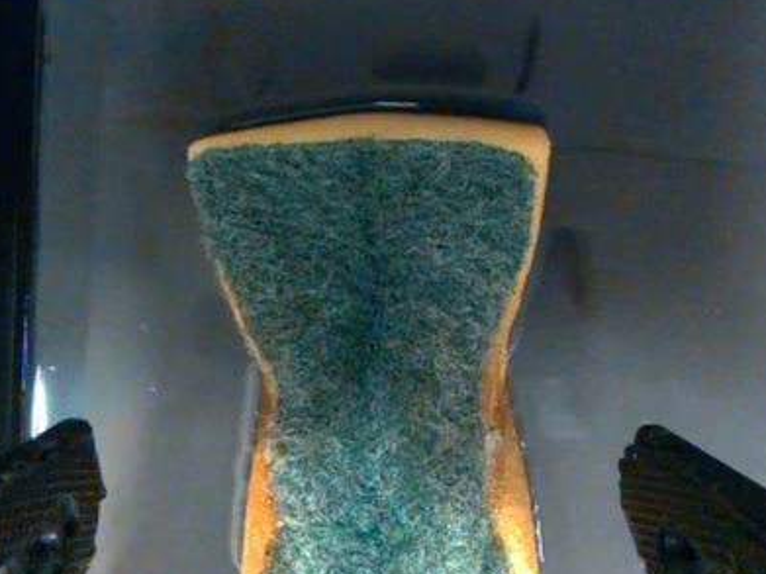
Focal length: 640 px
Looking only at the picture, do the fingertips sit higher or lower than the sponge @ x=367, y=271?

lower

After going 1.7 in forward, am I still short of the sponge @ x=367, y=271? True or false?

false

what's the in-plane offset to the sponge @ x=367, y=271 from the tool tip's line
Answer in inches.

0.1 right, 0.9 up

